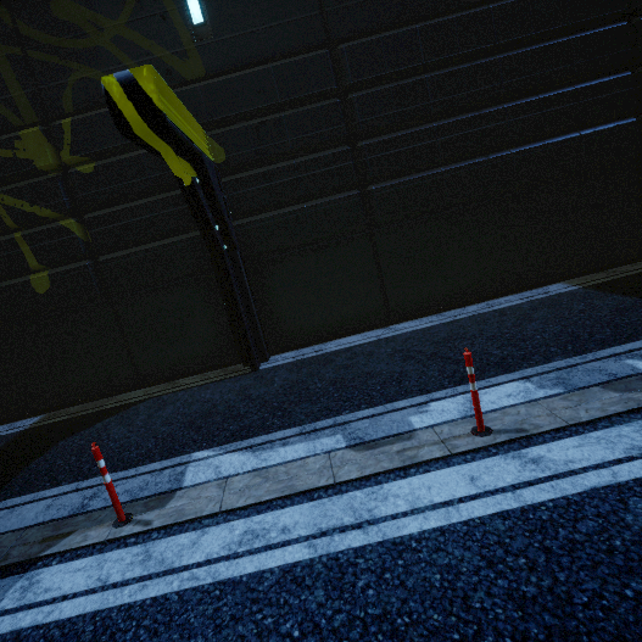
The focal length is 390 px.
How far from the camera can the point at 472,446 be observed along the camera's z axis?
4.27 m

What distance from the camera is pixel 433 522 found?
3472mm

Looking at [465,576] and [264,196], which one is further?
[264,196]

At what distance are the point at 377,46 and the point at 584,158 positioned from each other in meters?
4.98

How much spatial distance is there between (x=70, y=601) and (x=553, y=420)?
16.4ft

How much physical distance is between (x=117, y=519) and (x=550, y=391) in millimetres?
5309

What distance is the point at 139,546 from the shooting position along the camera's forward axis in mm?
3974

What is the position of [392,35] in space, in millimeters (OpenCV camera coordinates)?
(1408, -5681, 7585)

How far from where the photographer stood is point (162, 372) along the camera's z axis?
29.3ft

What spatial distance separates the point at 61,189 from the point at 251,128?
415 cm

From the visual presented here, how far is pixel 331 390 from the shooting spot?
6419mm

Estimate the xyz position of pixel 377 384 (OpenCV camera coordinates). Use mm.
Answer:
(853, 981, 6258)

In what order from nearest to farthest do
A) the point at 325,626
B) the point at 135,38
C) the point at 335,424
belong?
the point at 325,626 < the point at 335,424 < the point at 135,38

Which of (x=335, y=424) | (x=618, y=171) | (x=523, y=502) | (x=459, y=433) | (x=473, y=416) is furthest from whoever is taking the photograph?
(x=618, y=171)

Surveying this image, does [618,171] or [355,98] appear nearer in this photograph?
[355,98]

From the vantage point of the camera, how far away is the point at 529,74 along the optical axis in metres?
8.02

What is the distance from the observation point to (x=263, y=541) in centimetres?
365

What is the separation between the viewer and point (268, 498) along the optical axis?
4173 millimetres

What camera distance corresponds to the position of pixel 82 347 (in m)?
8.61

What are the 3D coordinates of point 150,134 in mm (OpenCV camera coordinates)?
(-2136, -2326, 4607)

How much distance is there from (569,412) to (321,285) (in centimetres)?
541

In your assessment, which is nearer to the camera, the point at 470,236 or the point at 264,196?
the point at 264,196

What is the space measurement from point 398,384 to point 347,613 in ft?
11.6
